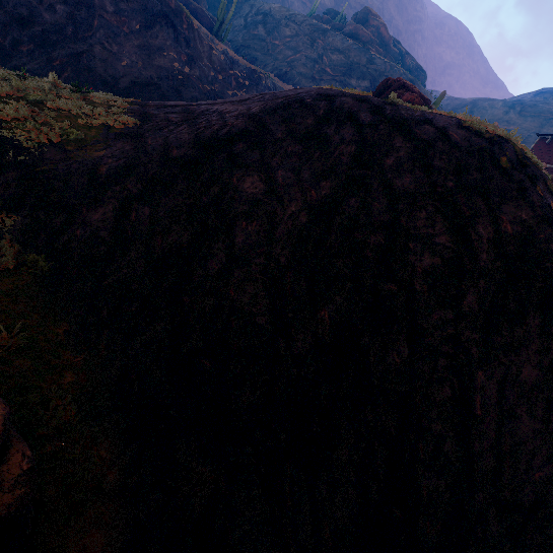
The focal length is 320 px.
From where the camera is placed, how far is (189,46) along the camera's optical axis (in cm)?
2653

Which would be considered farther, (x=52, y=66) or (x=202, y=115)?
(x=52, y=66)

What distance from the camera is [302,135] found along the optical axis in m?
9.88

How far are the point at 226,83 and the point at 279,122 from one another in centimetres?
2292

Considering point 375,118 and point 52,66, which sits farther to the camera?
point 52,66

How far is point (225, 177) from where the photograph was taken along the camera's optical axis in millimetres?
8896

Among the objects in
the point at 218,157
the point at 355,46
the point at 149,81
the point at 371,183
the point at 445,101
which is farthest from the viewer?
the point at 445,101

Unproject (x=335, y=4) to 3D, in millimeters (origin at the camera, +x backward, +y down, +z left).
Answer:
(-66109, -57513, -12530)

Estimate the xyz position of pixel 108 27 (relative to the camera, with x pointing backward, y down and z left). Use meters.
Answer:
(-21.10, -16.06, 10.76)

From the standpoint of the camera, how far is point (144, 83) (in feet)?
71.9

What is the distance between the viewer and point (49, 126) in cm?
957

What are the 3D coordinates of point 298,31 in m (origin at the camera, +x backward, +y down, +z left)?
(-46.18, -35.80, -3.35)

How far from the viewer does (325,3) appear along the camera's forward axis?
215 ft

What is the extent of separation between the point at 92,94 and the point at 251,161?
7962mm

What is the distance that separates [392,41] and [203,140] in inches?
2228

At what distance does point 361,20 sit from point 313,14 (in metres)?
9.17

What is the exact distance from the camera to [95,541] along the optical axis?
14.2ft

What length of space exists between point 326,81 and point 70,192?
1711 inches

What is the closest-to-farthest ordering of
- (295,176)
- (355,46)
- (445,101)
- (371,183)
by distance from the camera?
(371,183) → (295,176) → (355,46) → (445,101)

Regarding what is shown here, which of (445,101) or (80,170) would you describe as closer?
(80,170)

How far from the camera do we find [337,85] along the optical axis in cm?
4236

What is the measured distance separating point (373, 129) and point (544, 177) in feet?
16.1

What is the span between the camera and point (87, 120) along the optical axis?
10.7 metres
